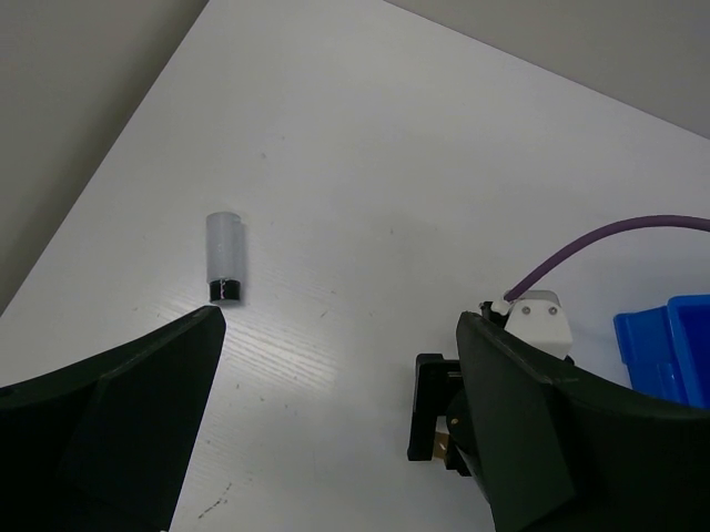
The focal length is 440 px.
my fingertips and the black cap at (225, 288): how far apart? 301 mm in a straight line.
